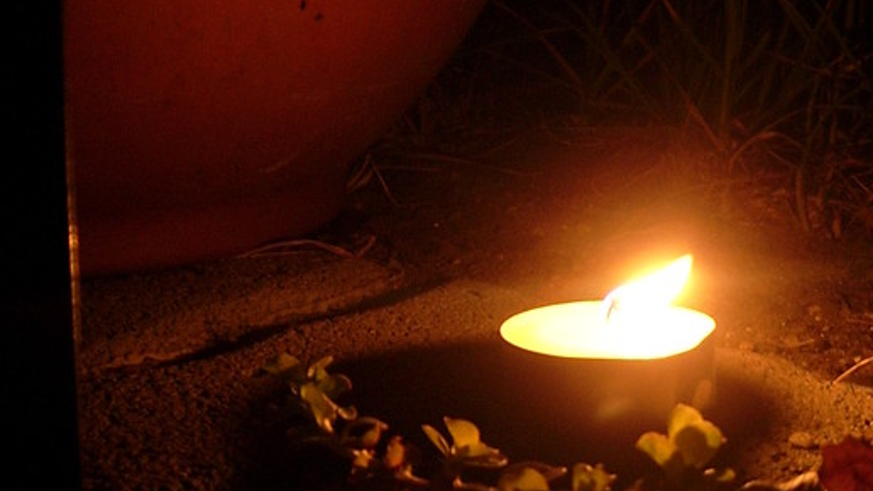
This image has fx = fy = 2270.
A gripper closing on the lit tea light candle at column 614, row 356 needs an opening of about 3.6cm.
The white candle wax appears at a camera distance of 42.3cm.
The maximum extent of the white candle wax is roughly 4.0cm.
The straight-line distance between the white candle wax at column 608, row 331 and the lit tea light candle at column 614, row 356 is 2.2cm.
